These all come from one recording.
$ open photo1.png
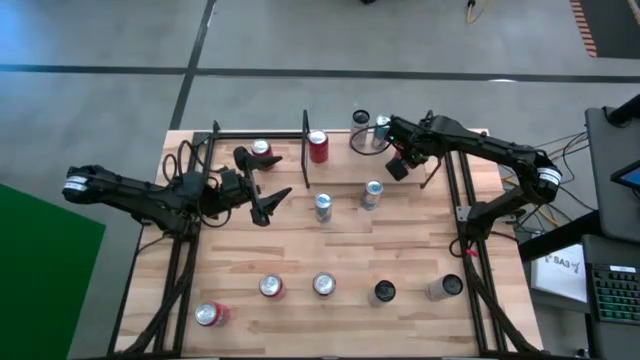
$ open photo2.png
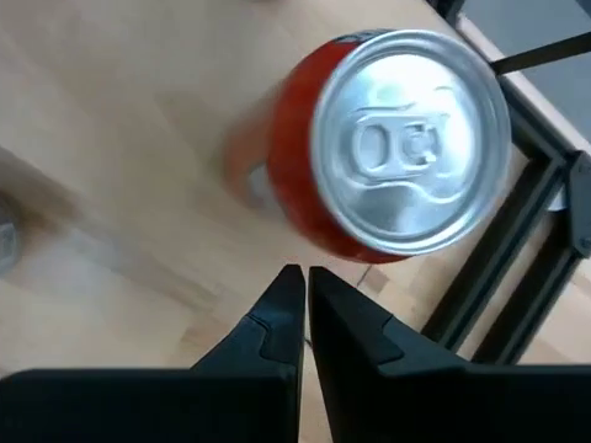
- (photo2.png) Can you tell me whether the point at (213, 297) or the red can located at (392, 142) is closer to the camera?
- The red can located at (392, 142)
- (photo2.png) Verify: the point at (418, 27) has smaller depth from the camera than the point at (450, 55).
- No
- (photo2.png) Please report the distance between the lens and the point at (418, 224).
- 4.0 in
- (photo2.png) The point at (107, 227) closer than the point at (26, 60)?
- No
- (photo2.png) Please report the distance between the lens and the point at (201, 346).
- 10.2 in
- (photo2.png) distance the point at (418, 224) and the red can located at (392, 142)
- 0.9 in
